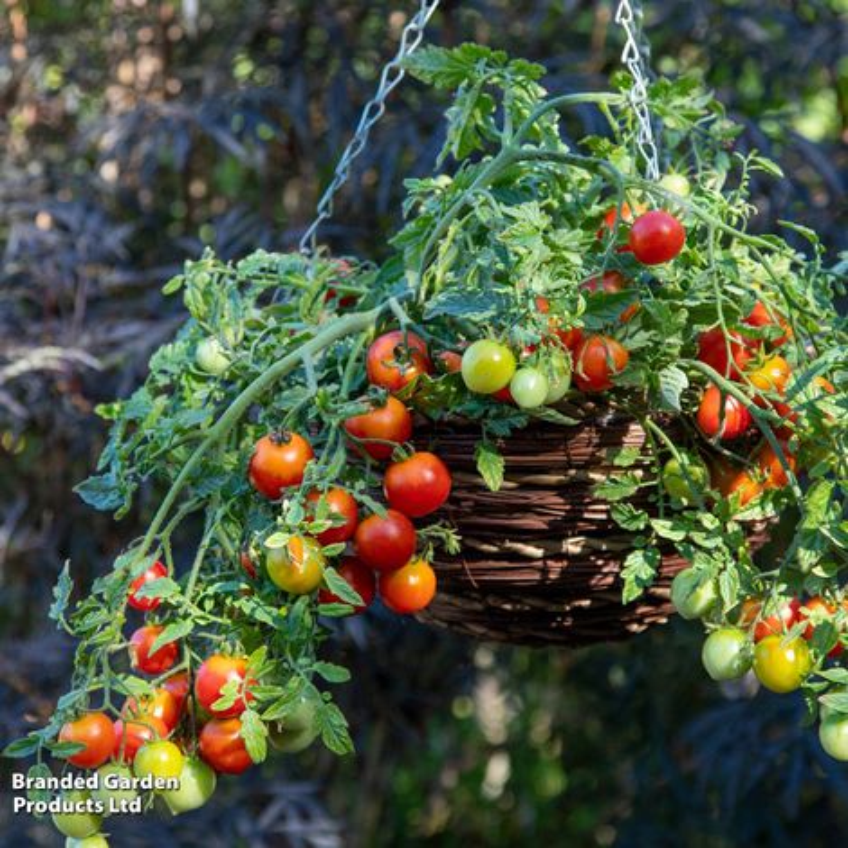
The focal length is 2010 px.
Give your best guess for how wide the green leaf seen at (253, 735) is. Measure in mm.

16 mm.

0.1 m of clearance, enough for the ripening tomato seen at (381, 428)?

Yep.

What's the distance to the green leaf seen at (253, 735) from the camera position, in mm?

1257 mm.

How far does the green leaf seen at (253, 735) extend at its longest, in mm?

34 mm.

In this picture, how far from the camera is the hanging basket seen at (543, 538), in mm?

1410 mm.

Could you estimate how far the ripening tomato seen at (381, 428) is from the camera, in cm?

132.4 cm.

